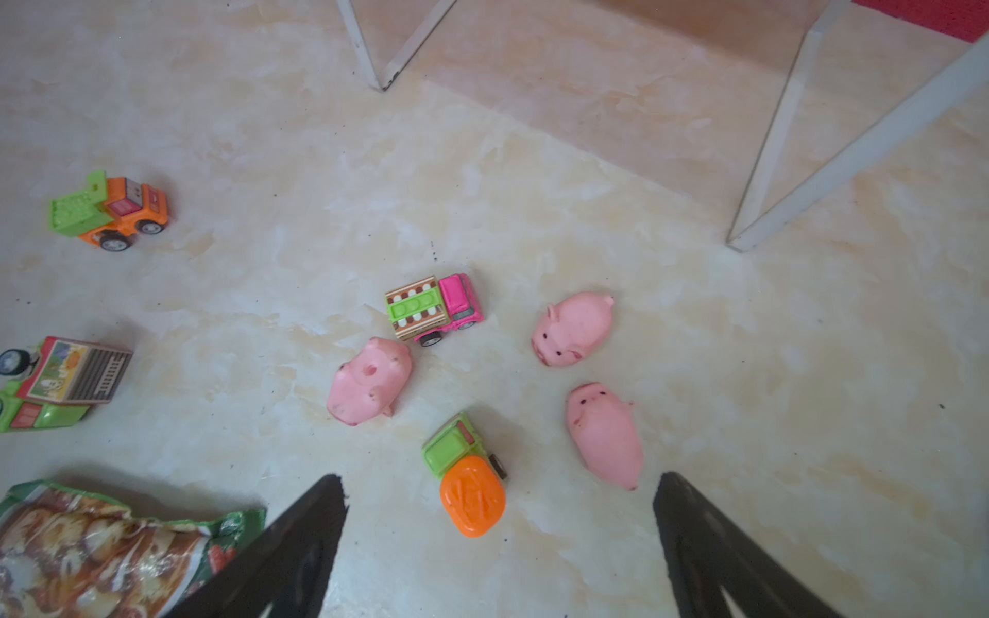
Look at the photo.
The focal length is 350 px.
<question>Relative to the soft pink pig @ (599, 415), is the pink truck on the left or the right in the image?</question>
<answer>left</answer>
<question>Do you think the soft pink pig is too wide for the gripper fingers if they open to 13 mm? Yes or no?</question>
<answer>yes</answer>
